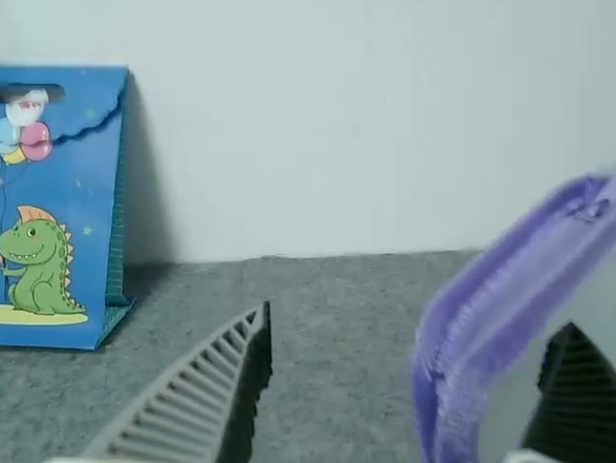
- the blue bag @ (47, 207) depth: 41.8 centimetres
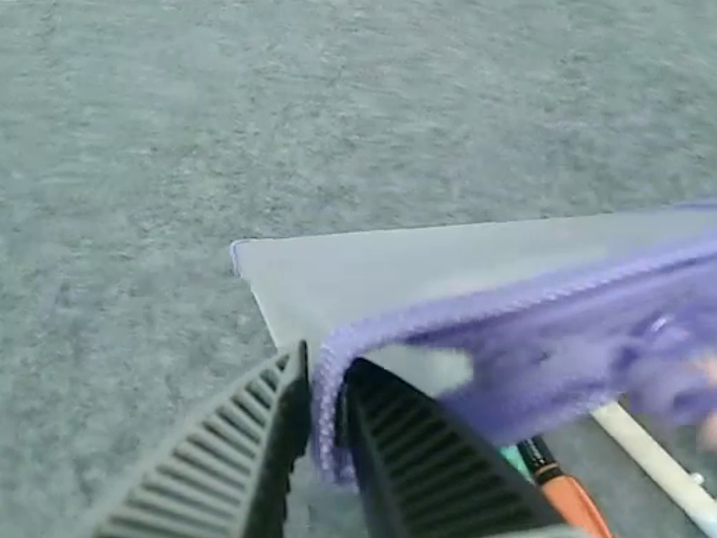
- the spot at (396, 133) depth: 39.0 centimetres
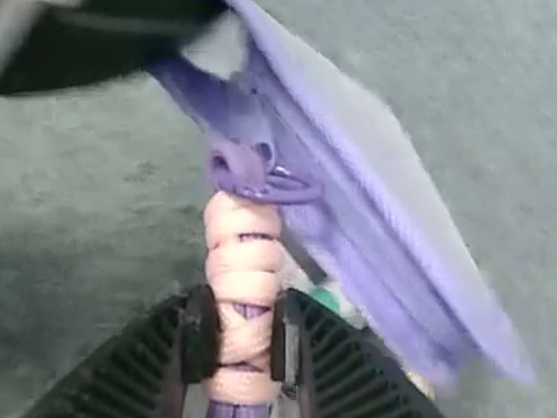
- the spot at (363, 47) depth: 37.9 centimetres
